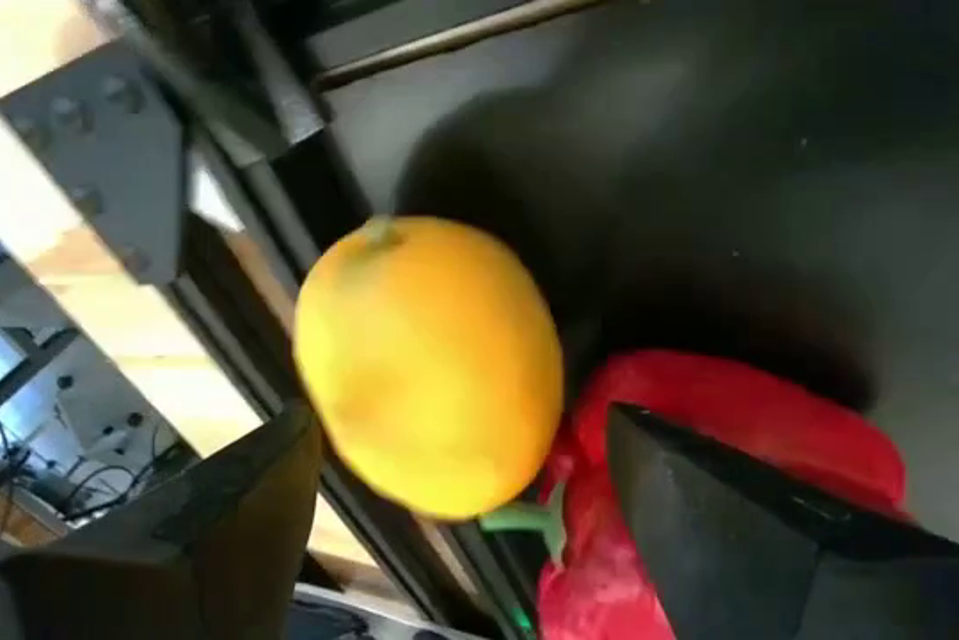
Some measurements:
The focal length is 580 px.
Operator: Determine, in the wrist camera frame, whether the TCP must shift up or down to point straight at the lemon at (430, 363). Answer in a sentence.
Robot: In the camera picture, the vertical way to aim at the lemon at (430, 363) is up.
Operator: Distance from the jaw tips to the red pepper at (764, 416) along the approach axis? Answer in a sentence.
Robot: In the pointing direction, the distance still to close between the jaws and the red pepper at (764, 416) is 8 millimetres.
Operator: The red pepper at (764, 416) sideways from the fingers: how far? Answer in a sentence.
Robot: The lateral offset of the red pepper at (764, 416) from the gripper fingertips is 62 millimetres to the right.
